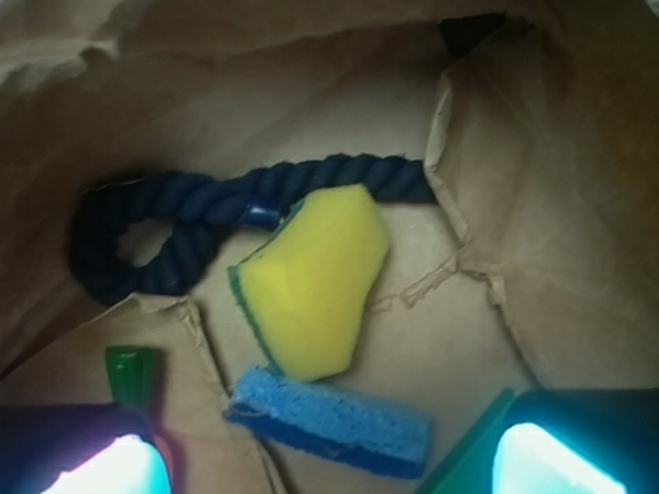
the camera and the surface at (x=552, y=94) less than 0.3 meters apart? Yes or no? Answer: Yes
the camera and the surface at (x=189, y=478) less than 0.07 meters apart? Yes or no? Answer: No
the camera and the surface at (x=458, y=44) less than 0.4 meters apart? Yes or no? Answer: Yes
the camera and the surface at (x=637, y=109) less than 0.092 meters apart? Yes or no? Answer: No
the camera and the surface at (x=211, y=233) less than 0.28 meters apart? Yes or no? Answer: Yes
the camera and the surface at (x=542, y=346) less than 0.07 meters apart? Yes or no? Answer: No
